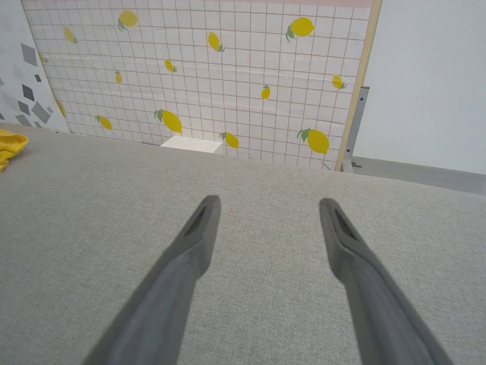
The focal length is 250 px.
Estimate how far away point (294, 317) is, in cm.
21.4
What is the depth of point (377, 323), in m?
0.06
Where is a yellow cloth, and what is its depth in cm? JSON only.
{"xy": [3, 144], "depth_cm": 40.5}
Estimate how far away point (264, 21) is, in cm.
74.4
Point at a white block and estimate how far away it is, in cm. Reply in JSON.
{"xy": [177, 139], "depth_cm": 101.5}
